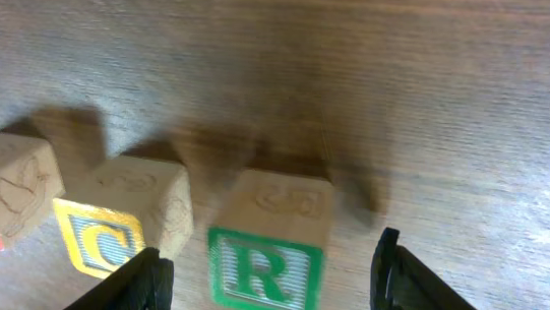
If I'm looking through this camera, how far away is point [532, 263]? No need to be exact. Don't use digits. Answer: Ten centimetres.
Point [242, 251] — depth? No need to be exact. Don't use digits. Answer: Eight centimetres.
Find the depth of point [154, 76]. No need to be exact. Don't use digits. Answer: Ten centimetres.
Please identify which of point [11, 280] and point [365, 106] is nearest the camera. Answer: Point [365, 106].
If I'm looking through this camera, how far away is point [140, 157]? No need to be exact. Don't use digits. Answer: Twelve centimetres.
